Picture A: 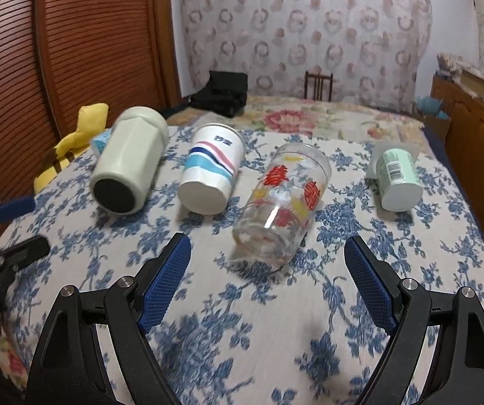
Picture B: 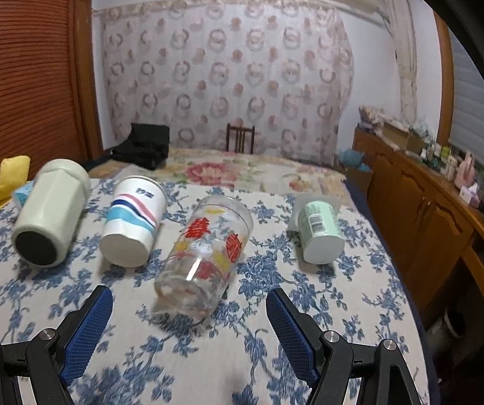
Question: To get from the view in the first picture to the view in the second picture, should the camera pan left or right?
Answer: Right.

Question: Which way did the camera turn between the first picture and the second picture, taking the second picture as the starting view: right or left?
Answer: Left.

